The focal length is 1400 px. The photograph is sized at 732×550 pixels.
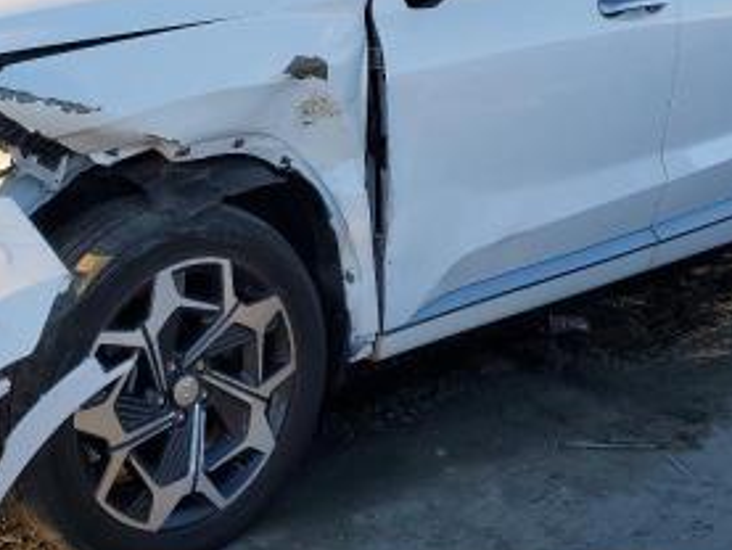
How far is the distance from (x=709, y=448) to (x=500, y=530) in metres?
0.84

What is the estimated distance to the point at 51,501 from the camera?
2.96 m

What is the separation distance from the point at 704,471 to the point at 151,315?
5.63ft

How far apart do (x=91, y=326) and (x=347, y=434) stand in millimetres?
1356

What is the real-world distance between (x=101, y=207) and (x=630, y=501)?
1.66 metres

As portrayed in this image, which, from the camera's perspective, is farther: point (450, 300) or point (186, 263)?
point (450, 300)

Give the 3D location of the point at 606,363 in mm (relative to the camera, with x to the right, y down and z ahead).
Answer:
(779, 283, 4699)

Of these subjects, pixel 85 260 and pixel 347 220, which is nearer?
pixel 85 260

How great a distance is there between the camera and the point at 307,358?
3374 mm

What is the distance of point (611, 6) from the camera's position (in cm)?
396

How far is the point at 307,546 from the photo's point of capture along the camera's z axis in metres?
3.45

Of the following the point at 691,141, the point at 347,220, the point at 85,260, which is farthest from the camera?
the point at 691,141

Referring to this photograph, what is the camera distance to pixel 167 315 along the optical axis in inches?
121

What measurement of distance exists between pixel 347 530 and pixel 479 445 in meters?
0.65

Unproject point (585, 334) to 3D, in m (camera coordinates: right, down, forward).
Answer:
(0.75, 0.20, 4.93)

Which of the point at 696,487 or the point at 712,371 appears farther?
the point at 712,371

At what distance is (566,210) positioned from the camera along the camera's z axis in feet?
13.1

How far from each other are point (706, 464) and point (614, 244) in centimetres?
68

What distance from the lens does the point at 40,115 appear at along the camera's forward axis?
8.97ft

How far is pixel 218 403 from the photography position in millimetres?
3312

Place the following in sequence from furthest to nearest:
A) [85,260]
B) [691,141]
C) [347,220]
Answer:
1. [691,141]
2. [347,220]
3. [85,260]

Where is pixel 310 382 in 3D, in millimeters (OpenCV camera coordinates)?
(-136, 255, 3407)

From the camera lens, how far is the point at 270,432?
339 cm
